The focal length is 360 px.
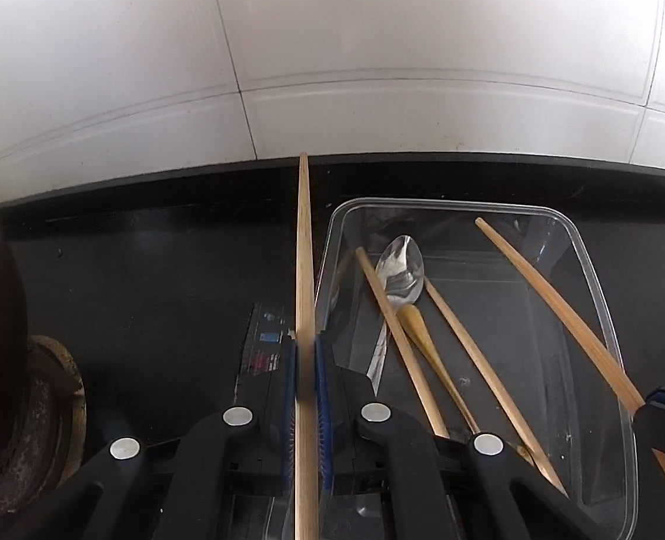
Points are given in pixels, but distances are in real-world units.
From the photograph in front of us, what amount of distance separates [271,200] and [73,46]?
29.2 centimetres

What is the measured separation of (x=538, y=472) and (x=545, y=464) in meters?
0.172

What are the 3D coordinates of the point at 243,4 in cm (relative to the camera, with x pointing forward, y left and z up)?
(24.7, 7.2, 23.1)

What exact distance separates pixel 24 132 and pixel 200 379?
42.6 centimetres

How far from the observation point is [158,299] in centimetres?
30.9

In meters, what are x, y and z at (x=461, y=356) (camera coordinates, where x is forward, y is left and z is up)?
(0.246, -0.094, -0.062)

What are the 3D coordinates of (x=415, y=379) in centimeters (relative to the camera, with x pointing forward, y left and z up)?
(23.3, -5.7, -7.3)

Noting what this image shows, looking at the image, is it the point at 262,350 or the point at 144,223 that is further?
the point at 144,223

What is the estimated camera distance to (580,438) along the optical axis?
0.189 metres

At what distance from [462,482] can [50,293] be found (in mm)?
444

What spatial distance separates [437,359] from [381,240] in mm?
113

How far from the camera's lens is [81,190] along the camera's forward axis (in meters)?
0.395

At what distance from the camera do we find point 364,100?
0.314 m

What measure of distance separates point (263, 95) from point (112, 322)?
262 millimetres

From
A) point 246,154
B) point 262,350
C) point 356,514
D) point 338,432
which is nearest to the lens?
point 338,432

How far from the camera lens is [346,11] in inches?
9.90

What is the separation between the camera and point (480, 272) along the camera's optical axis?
0.291m

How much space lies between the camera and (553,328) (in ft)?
0.807

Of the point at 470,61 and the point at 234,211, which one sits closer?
the point at 470,61

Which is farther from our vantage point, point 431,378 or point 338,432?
point 431,378

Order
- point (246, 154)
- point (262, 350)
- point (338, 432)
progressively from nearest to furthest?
point (338, 432), point (262, 350), point (246, 154)

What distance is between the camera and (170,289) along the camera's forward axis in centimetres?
31.5

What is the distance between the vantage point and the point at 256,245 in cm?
34.0
